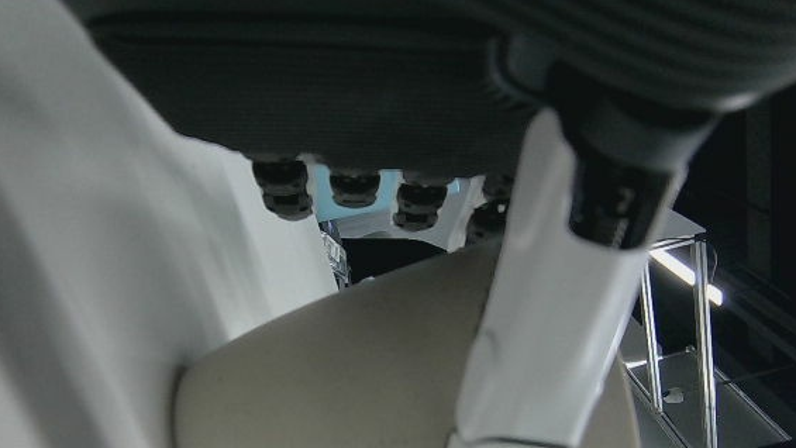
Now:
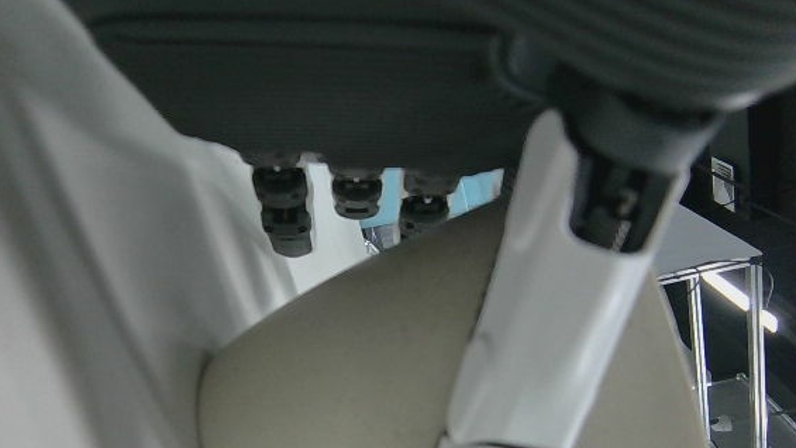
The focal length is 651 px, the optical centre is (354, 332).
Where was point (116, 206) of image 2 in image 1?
[75, 225]
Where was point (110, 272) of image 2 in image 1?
[74, 294]
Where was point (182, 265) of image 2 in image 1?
[144, 279]
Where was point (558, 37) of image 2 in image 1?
on the gripper
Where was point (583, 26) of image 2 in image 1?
on the gripper
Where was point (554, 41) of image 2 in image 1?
on the gripper
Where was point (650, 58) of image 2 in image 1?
on the gripper
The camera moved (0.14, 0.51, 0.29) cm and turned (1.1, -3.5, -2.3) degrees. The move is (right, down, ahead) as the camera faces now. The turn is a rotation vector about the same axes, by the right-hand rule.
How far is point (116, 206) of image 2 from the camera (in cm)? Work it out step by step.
Same point in image 1: (75, 225)
Lens distortion: small
With the camera's turn undone = (75, 225) rotated by (-1.1, 3.5, 2.3) degrees = (126, 230)
Shift in y = 230 − 206 = 24 px
Pixels from centre = 230 − 332 = -102 px
Depth = (focal length × move down − pixels from centre × move ahead) / shift = (651 × 0.51 − (-102) × 0.29) / 24 = (332.01 − (-29.58)) / 24 = 361.59 / 24 = 15.1 cm
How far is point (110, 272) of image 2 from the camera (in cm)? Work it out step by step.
Same point in image 1: (74, 294)
Lens distortion: small
With the camera's turn undone = (74, 294) rotated by (-1.1, 3.5, 2.3) degrees = (122, 297)
Shift in y = 297 − 272 = 25 px
Pixels from centre = 297 − 332 = -35 px
Depth = (focal length × move down − pixels from centre × move ahead) / shift = (651 × 0.51 − (-35) × 0.29) / 25 = (332.01 − (-10.15)) / 25 = 342.16 / 25 = 13.7 cm
